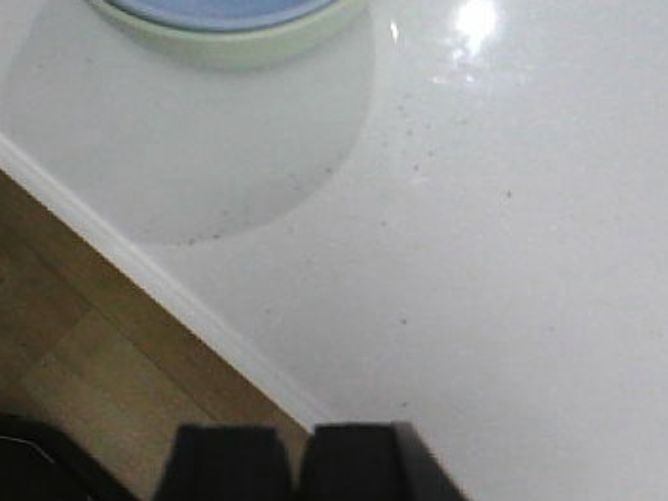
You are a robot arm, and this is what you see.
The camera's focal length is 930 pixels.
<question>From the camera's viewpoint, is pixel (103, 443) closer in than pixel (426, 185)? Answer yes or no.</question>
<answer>No.</answer>
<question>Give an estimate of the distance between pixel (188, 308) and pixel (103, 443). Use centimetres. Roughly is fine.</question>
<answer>~96 cm.</answer>
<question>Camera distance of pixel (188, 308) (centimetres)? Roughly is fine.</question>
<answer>~33 cm.</answer>
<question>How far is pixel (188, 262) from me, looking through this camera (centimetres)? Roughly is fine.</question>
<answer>~33 cm.</answer>
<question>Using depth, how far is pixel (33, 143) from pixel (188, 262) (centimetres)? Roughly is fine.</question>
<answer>~8 cm.</answer>
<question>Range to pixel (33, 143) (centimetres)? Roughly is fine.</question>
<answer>~35 cm.</answer>
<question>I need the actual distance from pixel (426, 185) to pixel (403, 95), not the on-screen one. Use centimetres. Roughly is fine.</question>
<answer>~4 cm.</answer>
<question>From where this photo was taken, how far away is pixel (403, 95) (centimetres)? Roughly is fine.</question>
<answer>~35 cm.</answer>
